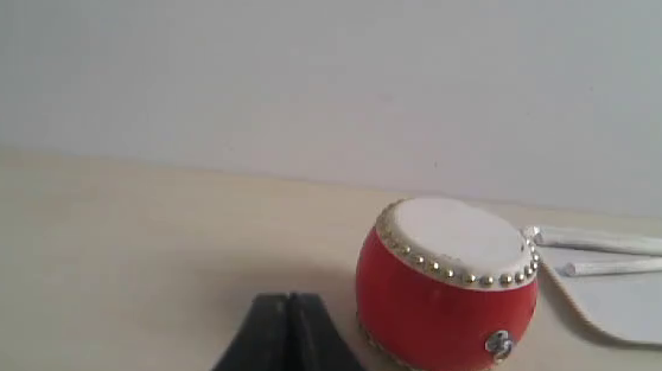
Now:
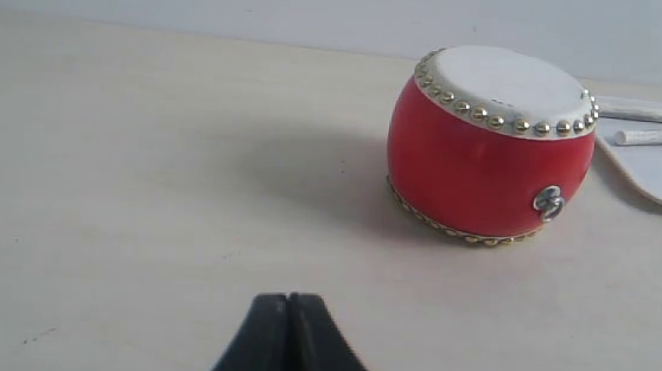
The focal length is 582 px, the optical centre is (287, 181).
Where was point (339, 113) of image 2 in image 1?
[314, 245]
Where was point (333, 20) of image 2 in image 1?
[309, 156]
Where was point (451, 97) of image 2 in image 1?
[407, 250]
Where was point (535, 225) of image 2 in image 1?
[490, 364]
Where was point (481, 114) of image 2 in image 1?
[433, 267]
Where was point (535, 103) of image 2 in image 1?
[480, 257]
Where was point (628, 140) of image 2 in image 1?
[577, 271]
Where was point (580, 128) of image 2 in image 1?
[521, 279]
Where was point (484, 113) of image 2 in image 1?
[436, 266]
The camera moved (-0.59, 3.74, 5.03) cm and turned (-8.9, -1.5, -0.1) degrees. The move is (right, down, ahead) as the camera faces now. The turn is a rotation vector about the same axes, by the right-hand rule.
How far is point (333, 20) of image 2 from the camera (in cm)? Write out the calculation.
In image 1: (309, 156)
Lens distortion: small
Corrected for the turn = (309, 156) rotated by (8.9, 1.5, 0.1) degrees = (325, 64)
Shift in y = 64 - 20 = 44 px
Pixels from centre = 64 - 181 = -117 px
Depth = (focal length * move down - pixels from centre * move ahead) / shift = (582 * 3.74 - (-117) * 5.03) / 44 = (2176.68 - (-588.51)) / 44 = 2765.19 / 44 = 62.8 cm
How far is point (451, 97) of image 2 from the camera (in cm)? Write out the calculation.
In image 1: (407, 250)
Lens distortion: small
Corrected for the turn = (407, 250) rotated by (8.9, 1.5, 0.1) degrees = (422, 160)
Shift in y = 160 - 97 = 63 px
Pixels from centre = 160 - 181 = -21 px
Depth = (focal length * move down - pixels from centre * move ahead) / shift = (582 * 3.74 - (-21) * 5.03) / 63 = (2176.68 - (-105.63)) / 63 = 2282.31 / 63 = 36.2 cm
